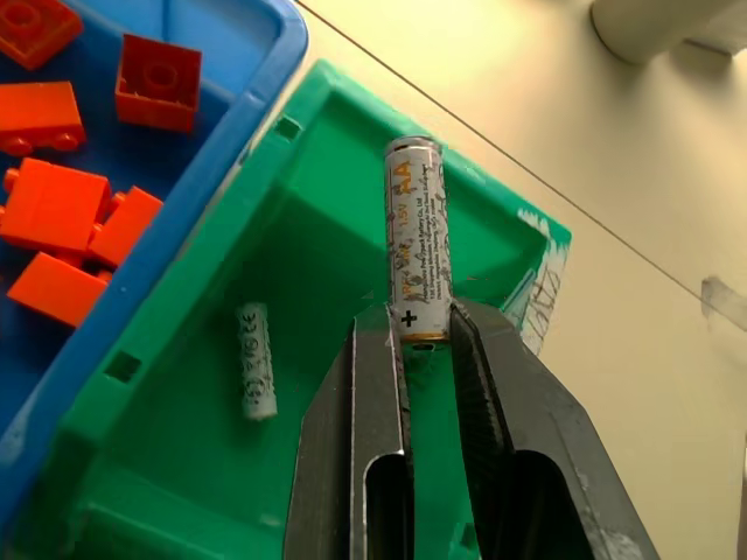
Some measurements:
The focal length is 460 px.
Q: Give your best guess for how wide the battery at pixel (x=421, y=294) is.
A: 1.4 centimeters.
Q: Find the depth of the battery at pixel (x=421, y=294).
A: 10.1 centimeters.
